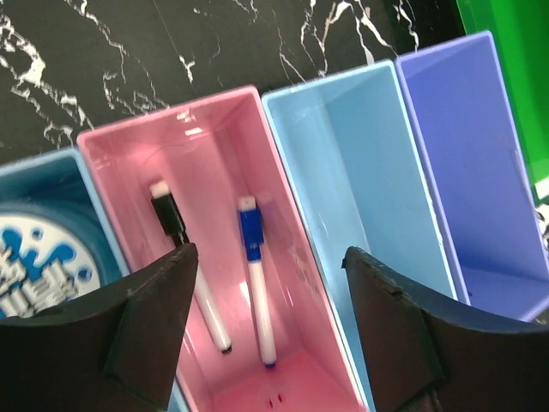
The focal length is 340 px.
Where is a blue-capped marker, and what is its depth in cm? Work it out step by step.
Position in the image: (249, 212)
Edges: (247, 197), (270, 366)
Apparent size = sqrt((270 - 247)**2 + (366 - 197)**2) = 171 px
Real size ~ 11.1 cm
Depth = focal length * real size / apparent size = 340 * 11.1 / 171 = 22.1 cm
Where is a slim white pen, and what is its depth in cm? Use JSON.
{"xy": [163, 201], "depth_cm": 18.7}
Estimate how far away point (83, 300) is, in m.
0.084
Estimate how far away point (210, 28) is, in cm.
20.8
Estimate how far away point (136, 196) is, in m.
0.192
